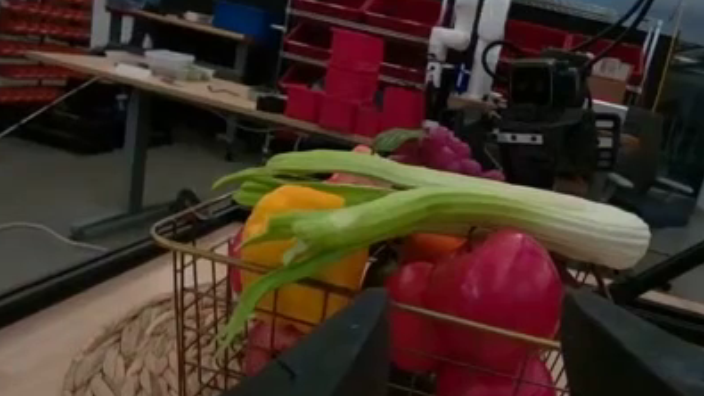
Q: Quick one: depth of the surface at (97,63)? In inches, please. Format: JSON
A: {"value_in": 106.8}
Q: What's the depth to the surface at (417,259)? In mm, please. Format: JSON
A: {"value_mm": 347}
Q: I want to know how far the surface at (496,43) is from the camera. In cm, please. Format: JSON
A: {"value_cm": 239.8}
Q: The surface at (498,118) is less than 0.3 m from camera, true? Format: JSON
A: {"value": false}
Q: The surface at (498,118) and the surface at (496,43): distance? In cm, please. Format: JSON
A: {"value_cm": 194.6}
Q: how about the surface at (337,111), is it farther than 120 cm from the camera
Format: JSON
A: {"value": true}
